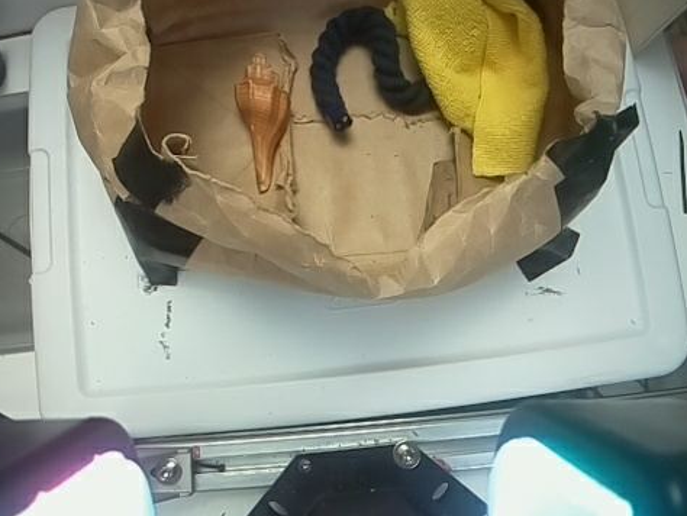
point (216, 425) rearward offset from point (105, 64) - 8.3cm
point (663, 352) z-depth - 30.3cm
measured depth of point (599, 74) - 20.2cm
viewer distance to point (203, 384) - 28.9cm
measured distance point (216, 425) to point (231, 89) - 21.7cm
